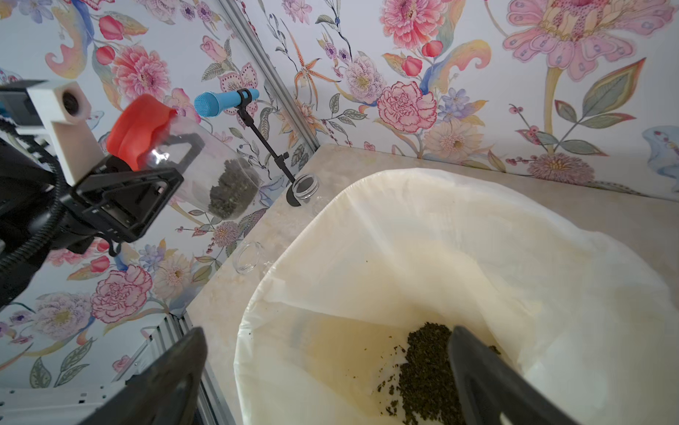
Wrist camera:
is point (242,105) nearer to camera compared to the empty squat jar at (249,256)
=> Yes.
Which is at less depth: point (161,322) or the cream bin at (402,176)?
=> cream bin at (402,176)
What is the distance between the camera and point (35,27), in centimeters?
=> 44.9
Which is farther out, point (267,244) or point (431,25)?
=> point (267,244)
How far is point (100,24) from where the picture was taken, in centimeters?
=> 50.9
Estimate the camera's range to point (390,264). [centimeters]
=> 33.9
